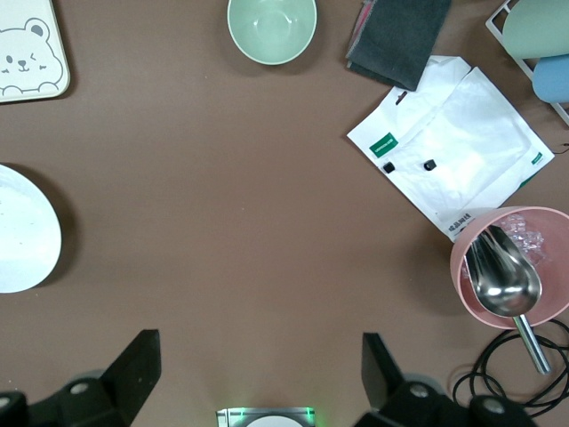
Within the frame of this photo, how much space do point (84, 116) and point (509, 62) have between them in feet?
2.191

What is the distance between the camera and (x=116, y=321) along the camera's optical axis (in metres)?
0.635

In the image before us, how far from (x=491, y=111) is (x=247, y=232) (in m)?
0.436

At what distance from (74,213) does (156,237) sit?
14.3 centimetres

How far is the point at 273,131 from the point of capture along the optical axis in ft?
1.796

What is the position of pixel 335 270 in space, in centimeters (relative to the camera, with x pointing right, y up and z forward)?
(8.6, -9.9, 61.0)

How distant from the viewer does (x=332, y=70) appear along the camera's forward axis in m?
0.524

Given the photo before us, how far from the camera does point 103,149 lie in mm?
554

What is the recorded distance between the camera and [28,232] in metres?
0.581

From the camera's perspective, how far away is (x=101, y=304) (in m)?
0.626

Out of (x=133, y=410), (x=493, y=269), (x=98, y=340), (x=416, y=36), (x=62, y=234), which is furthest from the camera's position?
(x=98, y=340)

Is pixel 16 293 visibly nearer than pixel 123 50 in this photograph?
No

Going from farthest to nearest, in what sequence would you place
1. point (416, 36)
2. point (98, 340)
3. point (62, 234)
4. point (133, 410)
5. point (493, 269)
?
1. point (98, 340)
2. point (62, 234)
3. point (493, 269)
4. point (416, 36)
5. point (133, 410)

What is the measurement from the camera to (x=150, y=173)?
56.4 centimetres

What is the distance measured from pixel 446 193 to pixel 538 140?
0.163 meters

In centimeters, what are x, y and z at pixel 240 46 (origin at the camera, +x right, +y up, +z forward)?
(-6.6, 24.1, 49.0)

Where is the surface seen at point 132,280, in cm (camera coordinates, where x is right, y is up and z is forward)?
(-27.7, -11.8, 61.4)

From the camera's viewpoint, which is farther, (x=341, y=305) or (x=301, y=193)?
(x=341, y=305)

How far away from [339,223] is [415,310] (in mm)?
224

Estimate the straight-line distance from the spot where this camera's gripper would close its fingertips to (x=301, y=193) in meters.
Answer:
0.422

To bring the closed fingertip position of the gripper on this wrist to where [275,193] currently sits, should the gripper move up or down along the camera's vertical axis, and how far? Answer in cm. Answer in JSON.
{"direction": "up", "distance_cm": 9.5}

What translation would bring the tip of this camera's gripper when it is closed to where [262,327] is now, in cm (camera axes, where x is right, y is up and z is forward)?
(-3.4, -15.0, 47.5)

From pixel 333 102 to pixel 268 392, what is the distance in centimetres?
55.7

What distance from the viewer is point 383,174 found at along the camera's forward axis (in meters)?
0.565

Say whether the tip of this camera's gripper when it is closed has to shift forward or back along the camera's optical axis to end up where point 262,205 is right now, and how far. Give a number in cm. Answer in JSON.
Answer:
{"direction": "forward", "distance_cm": 41.5}

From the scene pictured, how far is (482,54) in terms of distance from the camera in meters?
0.518

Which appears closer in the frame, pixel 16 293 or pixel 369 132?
pixel 369 132
